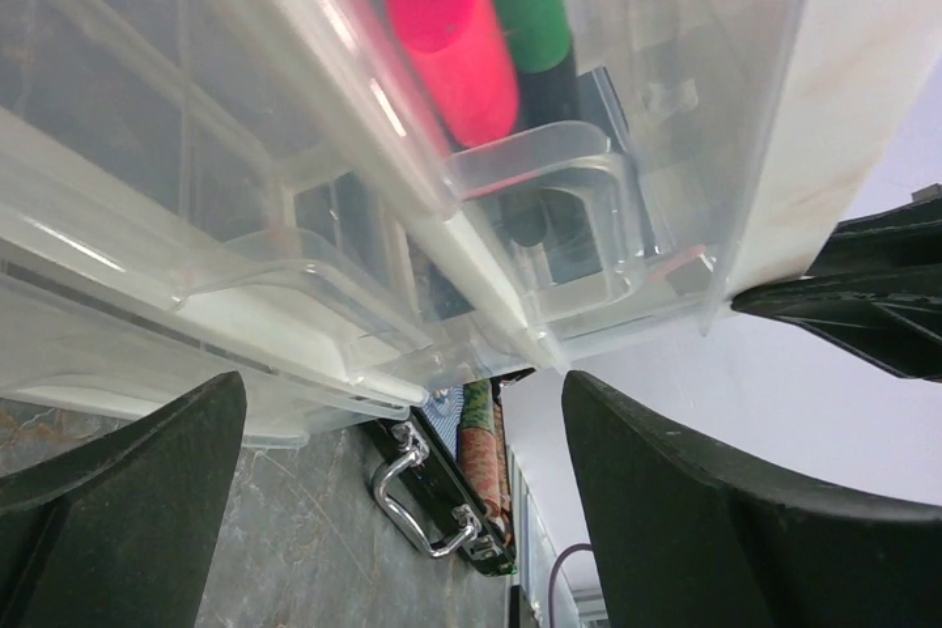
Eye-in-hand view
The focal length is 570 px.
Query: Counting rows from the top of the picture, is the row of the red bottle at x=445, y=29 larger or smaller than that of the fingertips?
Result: Smaller.
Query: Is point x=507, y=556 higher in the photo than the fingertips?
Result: No.
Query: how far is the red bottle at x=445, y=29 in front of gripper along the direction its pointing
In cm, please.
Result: Approx. 1.7 cm.
